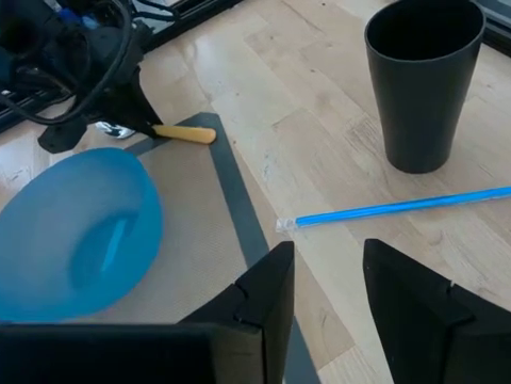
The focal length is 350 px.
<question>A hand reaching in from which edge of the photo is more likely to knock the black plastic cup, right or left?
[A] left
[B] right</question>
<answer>B</answer>
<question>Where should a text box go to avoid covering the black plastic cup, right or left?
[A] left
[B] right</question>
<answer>A</answer>
